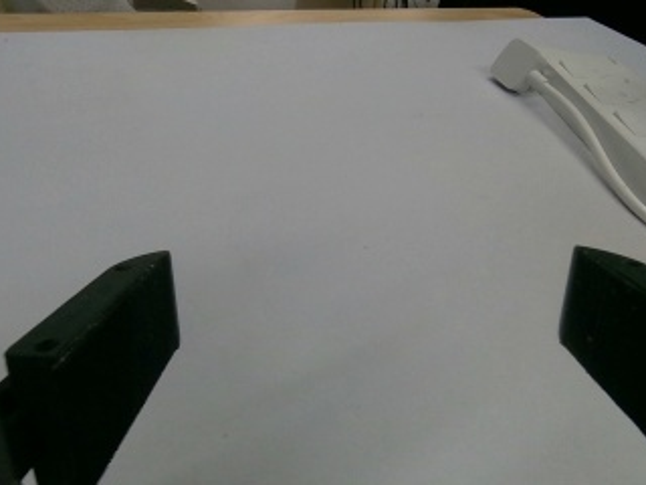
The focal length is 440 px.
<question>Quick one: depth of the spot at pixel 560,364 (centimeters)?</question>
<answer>About 18.8 cm from the camera.</answer>
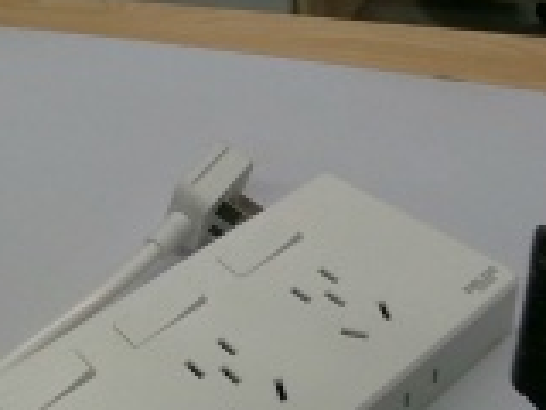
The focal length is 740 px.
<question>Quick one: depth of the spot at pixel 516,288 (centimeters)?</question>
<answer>About 24.3 cm from the camera.</answer>
